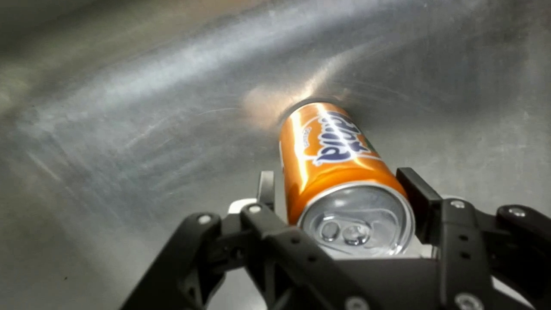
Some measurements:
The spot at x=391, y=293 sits 3.2 inches from the camera.
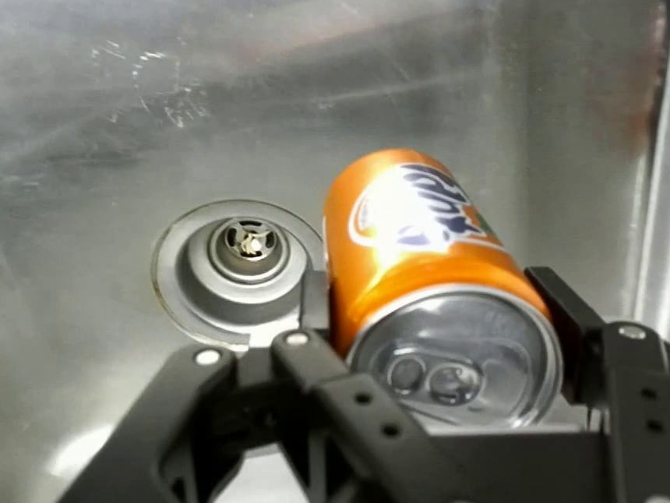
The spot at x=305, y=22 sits 10.9 inches from the camera.
